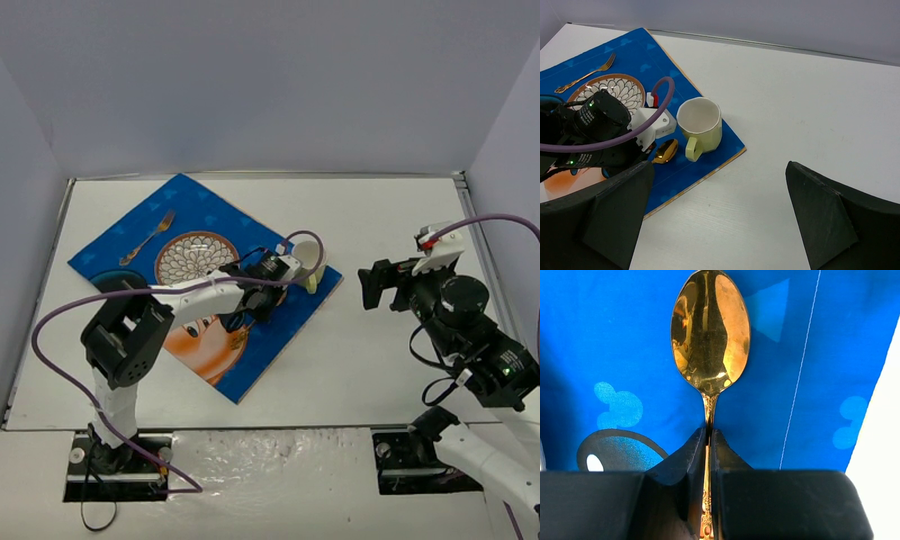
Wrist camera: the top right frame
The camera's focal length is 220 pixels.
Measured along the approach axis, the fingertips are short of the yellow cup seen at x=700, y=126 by 238 mm.
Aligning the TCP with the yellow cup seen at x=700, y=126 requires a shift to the left.
